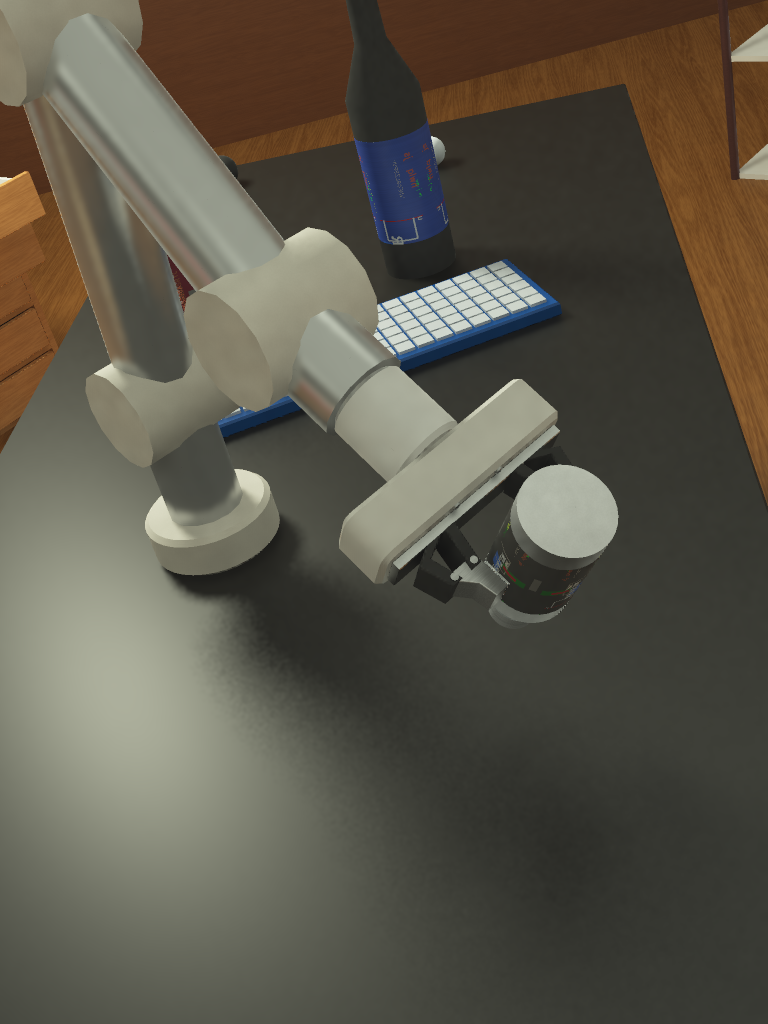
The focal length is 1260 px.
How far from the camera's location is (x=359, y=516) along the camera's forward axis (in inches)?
26.39

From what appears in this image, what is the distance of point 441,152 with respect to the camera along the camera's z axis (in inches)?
61.49

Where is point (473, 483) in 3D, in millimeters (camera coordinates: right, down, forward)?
(49, -16, 689)

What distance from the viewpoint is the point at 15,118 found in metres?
3.911

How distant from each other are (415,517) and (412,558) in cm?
2.2

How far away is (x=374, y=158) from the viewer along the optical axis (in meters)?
1.254

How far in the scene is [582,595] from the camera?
0.848 m

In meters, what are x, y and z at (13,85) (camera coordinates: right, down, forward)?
(-0.219, -0.252, 0.743)

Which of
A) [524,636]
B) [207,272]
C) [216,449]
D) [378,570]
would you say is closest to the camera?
[378,570]

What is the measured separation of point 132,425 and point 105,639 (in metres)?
0.162

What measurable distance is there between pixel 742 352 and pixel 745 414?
210mm

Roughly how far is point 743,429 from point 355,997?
63.87 inches

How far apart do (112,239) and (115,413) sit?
0.139 m

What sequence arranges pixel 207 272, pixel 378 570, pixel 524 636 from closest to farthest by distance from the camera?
pixel 378 570
pixel 207 272
pixel 524 636

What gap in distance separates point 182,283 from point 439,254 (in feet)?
0.886

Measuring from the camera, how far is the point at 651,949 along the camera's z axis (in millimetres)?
620

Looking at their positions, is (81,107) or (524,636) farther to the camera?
(524,636)

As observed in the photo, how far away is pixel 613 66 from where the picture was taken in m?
3.777

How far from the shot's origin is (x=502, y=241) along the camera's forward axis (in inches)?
53.09

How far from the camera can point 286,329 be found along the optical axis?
70.1cm

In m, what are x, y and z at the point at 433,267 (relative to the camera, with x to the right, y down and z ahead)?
(0.052, -0.256, 1.317)

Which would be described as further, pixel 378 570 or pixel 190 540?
pixel 190 540
